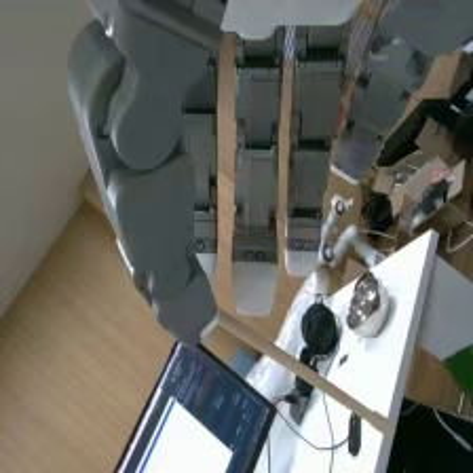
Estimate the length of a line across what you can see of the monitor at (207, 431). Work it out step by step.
Actual size ~ 32.0 cm
Opposite edges: (148, 403), (257, 454)
Size in the image = sqrt((257 - 148)**2 + (454 - 403)**2) = 120 px
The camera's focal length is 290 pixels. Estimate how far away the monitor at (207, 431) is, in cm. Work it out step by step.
Depth = focal length * actual size / size in the image = 290 * 32.0 / 120 = 77.3 cm
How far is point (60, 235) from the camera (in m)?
2.53
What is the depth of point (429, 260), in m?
0.59
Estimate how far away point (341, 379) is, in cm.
71.1
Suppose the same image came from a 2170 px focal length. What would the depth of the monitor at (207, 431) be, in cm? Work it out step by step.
Depth = focal length * actual size / size in the image = 2170 * 32.0 / 120 = 578.7 cm
